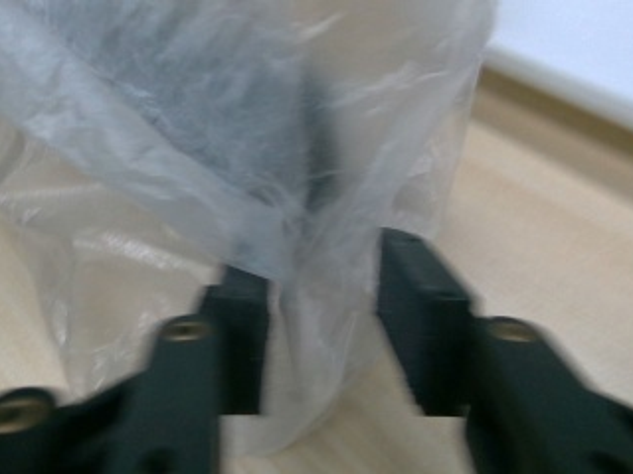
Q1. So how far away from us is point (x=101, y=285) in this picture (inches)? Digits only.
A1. 6.1

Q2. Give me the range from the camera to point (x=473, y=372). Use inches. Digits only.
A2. 2.7

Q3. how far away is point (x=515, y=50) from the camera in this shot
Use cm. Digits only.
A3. 19.7

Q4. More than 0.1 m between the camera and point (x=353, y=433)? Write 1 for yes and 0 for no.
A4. 1

